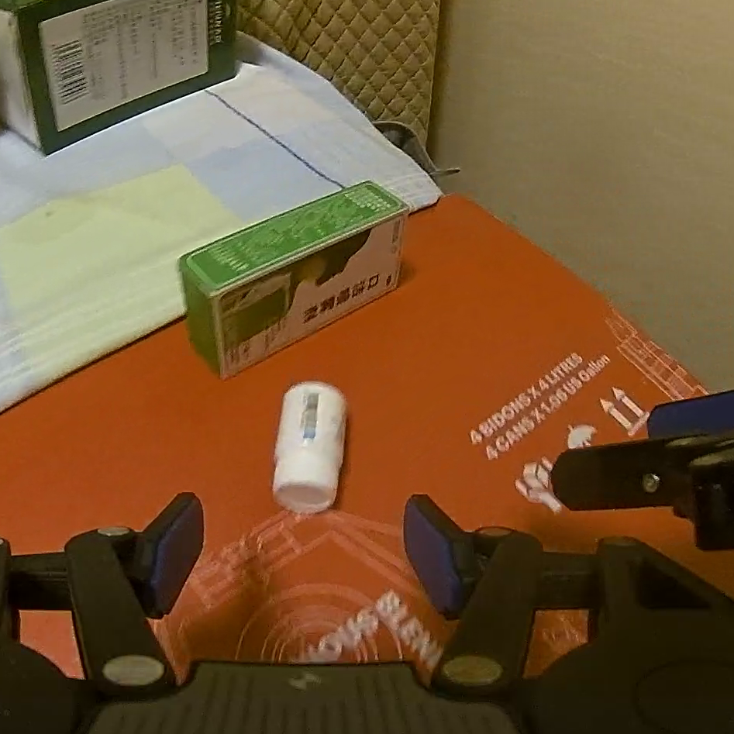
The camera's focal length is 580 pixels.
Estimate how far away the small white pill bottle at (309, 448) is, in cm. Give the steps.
True span: about 5.4 cm
Opposite edges: (301, 513), (318, 382)
Apparent span = sqrt((318 - 301)^2 + (513 - 382)^2) = 132 px
Depth = focal length * true span / apparent span = 580 * 5.4 / 132 = 23.7 cm
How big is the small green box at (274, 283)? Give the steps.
True span: about 11.8 cm
Opposite edges: (188, 324), (403, 224)
Apparent span = sqrt((403 - 188)^2 + (324 - 224)^2) = 237 px
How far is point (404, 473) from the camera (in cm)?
24.5
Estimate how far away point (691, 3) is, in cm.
49.7
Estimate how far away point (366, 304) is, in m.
0.312
